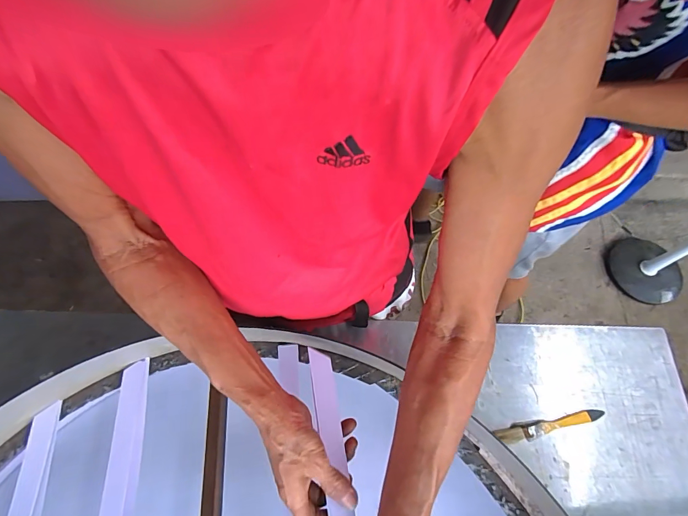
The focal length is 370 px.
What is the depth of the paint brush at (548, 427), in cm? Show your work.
Edges: (494, 436), (604, 415)
Physical span across the line of sight: about 16.7 cm
Apparent span = sqrt((604 - 494)^2 + (436 - 415)^2) = 112 px
Distance from the camera = focal length * physical span / apparent span = 370 * 16.7 / 112 = 55.2 cm
